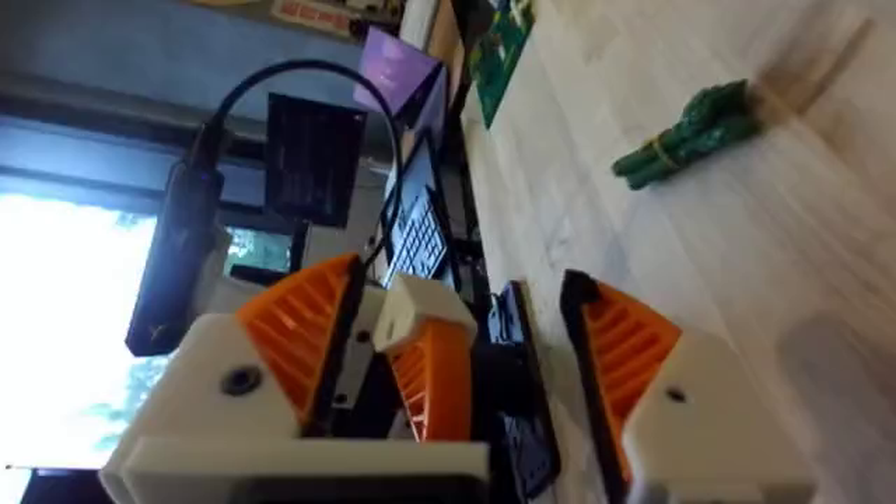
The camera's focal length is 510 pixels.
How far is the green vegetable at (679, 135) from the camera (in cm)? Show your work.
Real size ~ 9.0 cm
Edges: (612, 169), (749, 101)
Apparent size = sqrt((749 - 612)**2 + (169 - 101)**2) = 153 px
Depth = focal length * real size / apparent size = 510 * 9.0 / 153 = 30.0 cm
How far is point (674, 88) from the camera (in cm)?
34.3
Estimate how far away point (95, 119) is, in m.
2.878
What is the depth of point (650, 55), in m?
0.374
